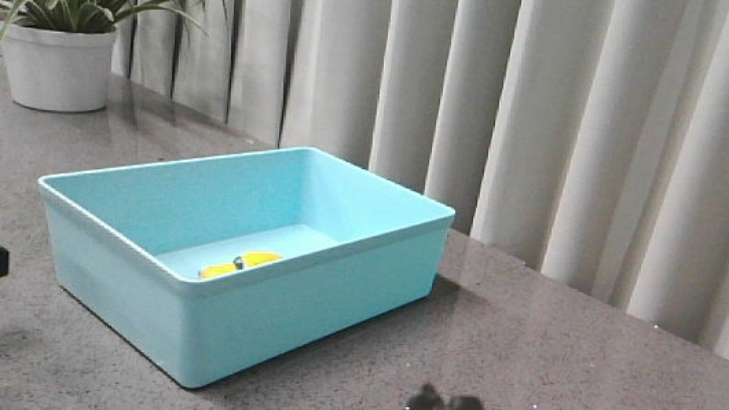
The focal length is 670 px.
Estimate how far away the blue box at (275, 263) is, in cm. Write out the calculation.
True size: about 35.2 cm
Endpoints: (67, 287), (443, 244)
Apparent size = sqrt((443 - 67)^2 + (287 - 244)^2) = 378 px
Depth = focal length * true size / apparent size = 670 * 35.2 / 378 = 62.4 cm
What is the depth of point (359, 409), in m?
0.542
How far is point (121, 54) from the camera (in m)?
1.400
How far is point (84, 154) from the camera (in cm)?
95.2
